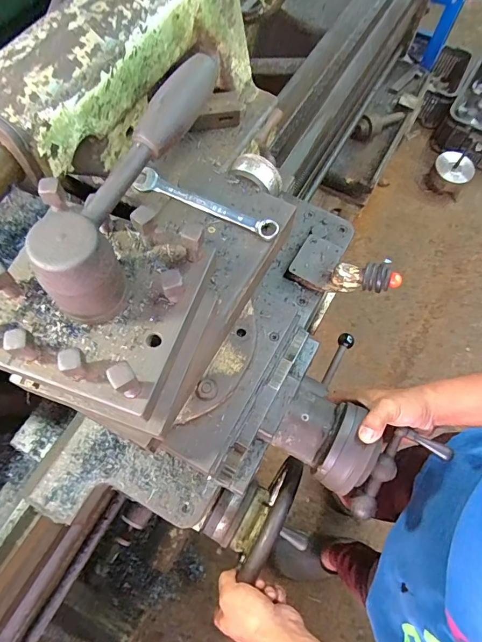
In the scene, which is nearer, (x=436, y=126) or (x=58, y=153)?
(x=58, y=153)

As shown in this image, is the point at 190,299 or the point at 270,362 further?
the point at 270,362

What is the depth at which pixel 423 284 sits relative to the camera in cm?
161.4

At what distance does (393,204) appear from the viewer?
181.4cm

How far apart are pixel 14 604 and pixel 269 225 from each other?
1.699ft

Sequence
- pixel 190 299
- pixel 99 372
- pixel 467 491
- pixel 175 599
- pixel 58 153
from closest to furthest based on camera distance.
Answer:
pixel 99 372
pixel 190 299
pixel 58 153
pixel 467 491
pixel 175 599

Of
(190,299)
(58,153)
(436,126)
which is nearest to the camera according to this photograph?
(190,299)

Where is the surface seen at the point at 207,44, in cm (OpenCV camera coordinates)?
(-4.8, -39.3, 58.4)

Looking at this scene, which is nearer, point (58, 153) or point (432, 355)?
point (58, 153)

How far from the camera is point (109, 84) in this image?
1.485 ft

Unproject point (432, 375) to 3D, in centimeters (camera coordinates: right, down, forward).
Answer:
(69.2, 19.8, 148.9)

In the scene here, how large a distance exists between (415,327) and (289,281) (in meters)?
1.15

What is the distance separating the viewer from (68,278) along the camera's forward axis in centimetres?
23.8

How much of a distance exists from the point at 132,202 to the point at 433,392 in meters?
0.47

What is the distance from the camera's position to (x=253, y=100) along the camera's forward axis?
0.68 meters

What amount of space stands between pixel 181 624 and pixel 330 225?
1188mm

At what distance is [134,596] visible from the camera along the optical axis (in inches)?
45.81

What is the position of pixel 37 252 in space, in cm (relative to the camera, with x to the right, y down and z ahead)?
(-11.6, -3.9, 23.4)

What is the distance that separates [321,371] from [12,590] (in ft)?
3.78

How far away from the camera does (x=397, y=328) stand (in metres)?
1.55

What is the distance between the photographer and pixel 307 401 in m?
0.50

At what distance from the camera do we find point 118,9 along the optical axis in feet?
1.47

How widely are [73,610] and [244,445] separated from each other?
2.311 ft
